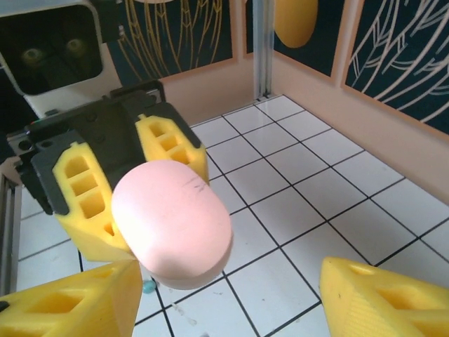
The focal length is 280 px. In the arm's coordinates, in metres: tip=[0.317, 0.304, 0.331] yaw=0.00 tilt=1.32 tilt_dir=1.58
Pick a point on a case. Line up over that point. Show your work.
Case: at (172, 221)
Where the gripper would land: below the picture
Error right in the picture ≈ -0.021 m
Error up in the picture ≈ 0.018 m
Picture right, in the arm's axes = (cos(yaw), sin(yaw)) = (cos(0.00), sin(0.00)) = (1.000, 0.000)
Picture up, in the arm's axes = (-sin(yaw), cos(yaw)) = (0.000, 1.000)
Move = error right · picture right + error up · picture up = -0.021 · (1.000, 0.000) + 0.018 · (0.000, 1.000) = (-0.021, 0.018) m
Target = tip + move = (0.317, 0.304) + (-0.021, 0.018) = (0.296, 0.322) m
Distance to move = √((-0.021)² + 0.018²) = 0.028 m
Lined up before moving (within 0.02 m)? 0.028 ≥ 0.02, so no
